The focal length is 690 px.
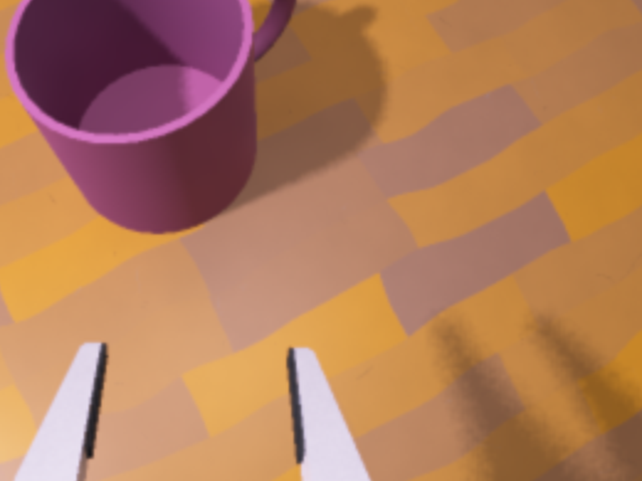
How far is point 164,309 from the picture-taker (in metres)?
0.287

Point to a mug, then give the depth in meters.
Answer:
(146, 70), 0.317 meters

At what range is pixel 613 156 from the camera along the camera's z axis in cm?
32.7

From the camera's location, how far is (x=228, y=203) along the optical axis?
30.1 centimetres

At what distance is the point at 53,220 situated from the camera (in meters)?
0.295

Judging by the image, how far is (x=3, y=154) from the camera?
11.92 inches
